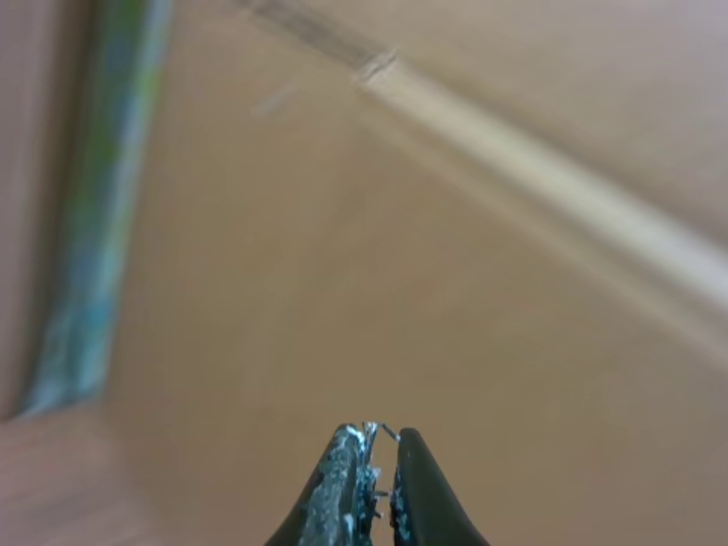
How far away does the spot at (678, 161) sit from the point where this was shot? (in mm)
154 mm.
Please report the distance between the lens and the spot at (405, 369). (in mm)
242 mm.
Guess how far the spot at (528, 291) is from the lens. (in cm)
19.4 cm.
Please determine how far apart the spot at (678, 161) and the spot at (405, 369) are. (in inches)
5.8 in.
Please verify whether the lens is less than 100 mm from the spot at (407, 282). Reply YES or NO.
NO.
